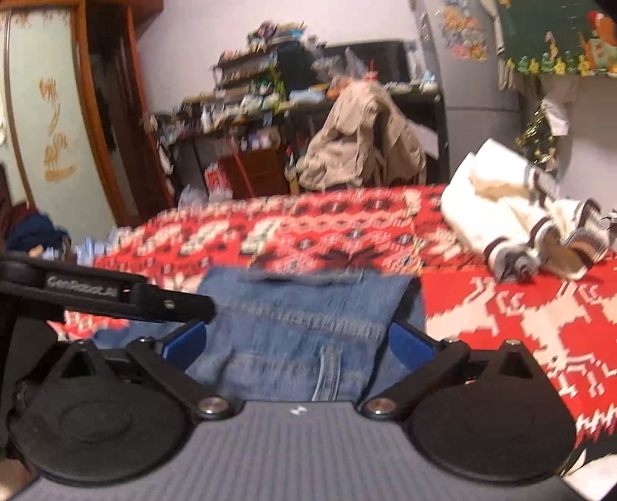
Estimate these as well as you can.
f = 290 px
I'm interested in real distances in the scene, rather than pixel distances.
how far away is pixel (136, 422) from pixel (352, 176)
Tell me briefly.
From pixel (352, 176) to pixel (136, 422) it is 1.18 m.
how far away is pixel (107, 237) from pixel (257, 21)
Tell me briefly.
From pixel (257, 21) to pixel (107, 237) it is 2.00 m.
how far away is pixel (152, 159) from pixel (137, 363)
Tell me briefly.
From pixel (137, 363) to pixel (152, 159) it is 2.54 m.
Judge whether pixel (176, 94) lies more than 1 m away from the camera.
Yes.
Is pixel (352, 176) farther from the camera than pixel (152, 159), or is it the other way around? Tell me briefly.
For pixel (352, 176) versus pixel (152, 159), the deeper object is pixel (152, 159).
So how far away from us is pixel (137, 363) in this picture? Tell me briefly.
The distance from the camera to pixel (137, 363) is 0.07 m.
